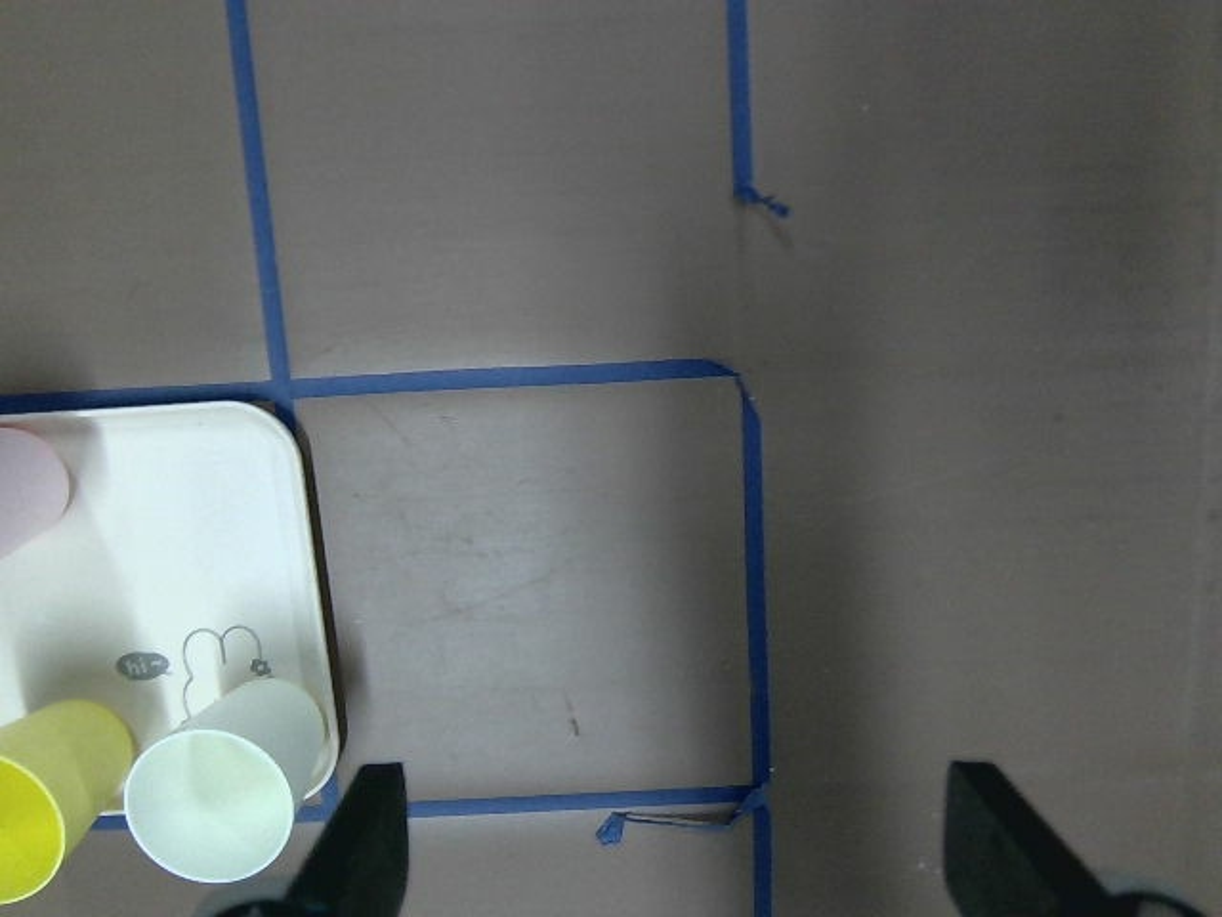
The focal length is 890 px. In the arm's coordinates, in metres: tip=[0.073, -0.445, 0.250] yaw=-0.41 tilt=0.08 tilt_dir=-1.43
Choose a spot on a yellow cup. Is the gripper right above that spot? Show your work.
Yellow cup: pixel (65, 755)
Spot straight below the gripper: (624, 487)
Offset right in the picture: about -0.247 m
Offset up in the picture: about -0.104 m
Picture right, in the arm's axes = (cos(yaw), sin(yaw)) = (cos(-0.41), sin(-0.41)) = (0.917, -0.399)
Picture up, in the arm's axes = (-sin(yaw), cos(yaw)) = (0.399, 0.917)
Move = offset right * picture right + offset up * picture up = -0.247 * (0.917, -0.399) + (-0.104) * (0.399, 0.917) = (-0.268, 0.003) m
Target = tip + move = (0.073, -0.445) + (-0.268, 0.003) = (-0.195, -0.442) m
Distance to move = sqrt((-0.268)^2 + 0.003^2) = 0.268 m
Lined up (within 0.02 m)? 0.268 >= 0.02, so no
